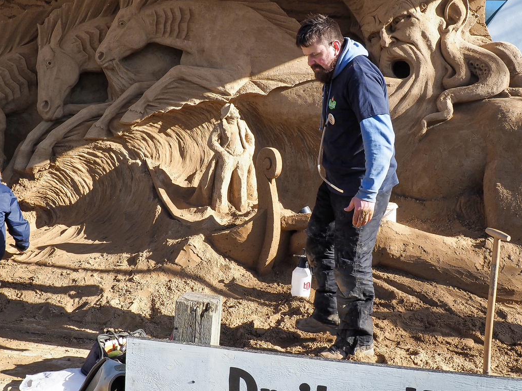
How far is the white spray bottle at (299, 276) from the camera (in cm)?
430.9
